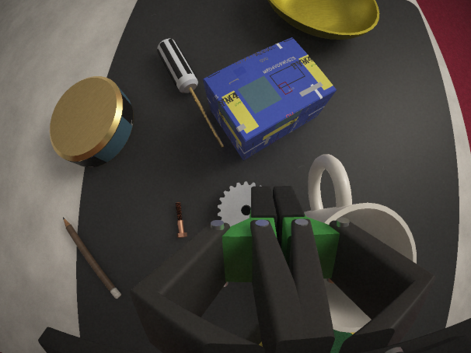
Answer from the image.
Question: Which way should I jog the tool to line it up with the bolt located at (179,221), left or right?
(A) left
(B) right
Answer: (A) left

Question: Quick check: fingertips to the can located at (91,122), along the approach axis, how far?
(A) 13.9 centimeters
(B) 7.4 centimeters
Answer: (B) 7.4 centimeters

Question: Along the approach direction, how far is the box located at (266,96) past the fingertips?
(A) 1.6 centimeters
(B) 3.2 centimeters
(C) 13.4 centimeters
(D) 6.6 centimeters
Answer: (D) 6.6 centimeters

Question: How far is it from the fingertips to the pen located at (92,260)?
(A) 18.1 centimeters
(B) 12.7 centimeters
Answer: (A) 18.1 centimeters

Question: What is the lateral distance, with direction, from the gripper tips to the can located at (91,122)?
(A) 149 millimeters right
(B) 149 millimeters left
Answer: (B) 149 millimeters left

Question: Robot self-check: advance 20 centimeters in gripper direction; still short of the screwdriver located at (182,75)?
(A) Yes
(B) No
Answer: (B) No

